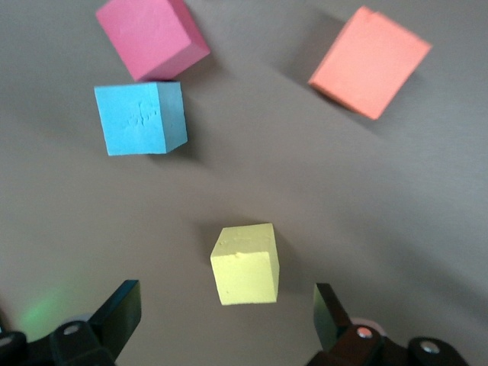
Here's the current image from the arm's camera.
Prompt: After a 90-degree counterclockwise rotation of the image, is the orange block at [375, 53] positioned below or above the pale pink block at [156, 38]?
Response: above

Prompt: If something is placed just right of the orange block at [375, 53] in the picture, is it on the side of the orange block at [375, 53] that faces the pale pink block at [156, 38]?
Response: no

